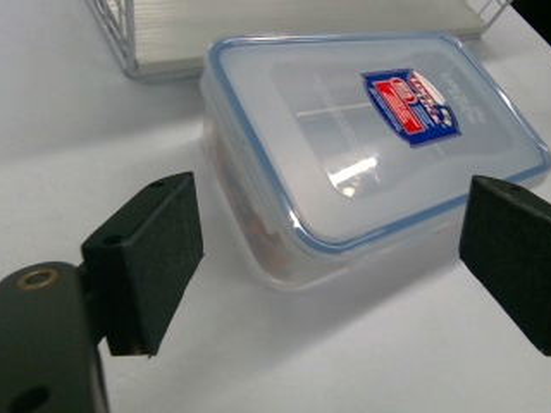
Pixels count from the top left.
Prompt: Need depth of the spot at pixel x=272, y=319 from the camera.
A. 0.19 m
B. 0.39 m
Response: A. 0.19 m

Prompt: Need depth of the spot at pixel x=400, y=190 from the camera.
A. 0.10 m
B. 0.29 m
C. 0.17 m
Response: C. 0.17 m

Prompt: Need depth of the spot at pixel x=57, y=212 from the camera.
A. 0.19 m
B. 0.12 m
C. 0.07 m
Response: A. 0.19 m

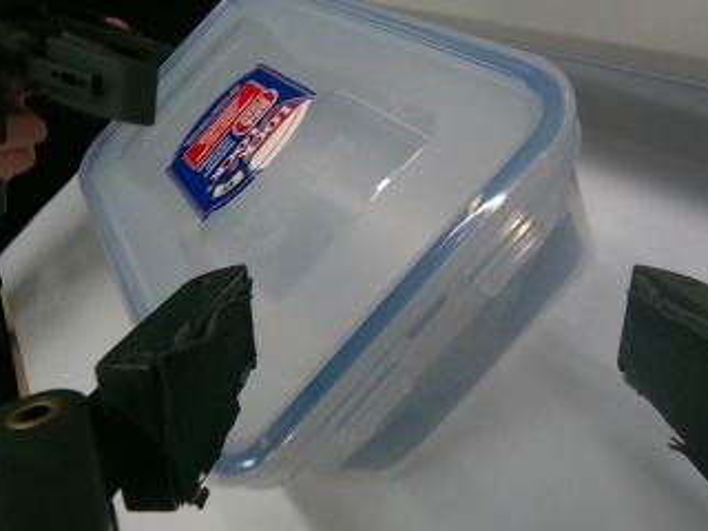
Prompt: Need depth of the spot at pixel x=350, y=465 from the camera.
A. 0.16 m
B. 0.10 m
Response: A. 0.16 m

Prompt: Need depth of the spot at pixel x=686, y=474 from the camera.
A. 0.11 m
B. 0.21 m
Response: A. 0.11 m

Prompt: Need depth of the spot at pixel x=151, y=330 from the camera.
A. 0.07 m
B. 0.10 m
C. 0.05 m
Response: A. 0.07 m

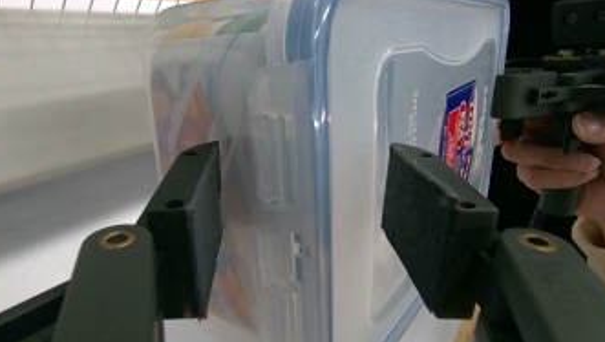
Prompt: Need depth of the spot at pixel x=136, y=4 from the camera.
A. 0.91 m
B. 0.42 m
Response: B. 0.42 m

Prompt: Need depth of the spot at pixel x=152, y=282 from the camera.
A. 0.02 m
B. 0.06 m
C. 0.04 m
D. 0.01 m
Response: B. 0.06 m

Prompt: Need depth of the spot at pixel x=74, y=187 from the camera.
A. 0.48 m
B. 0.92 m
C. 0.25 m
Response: C. 0.25 m

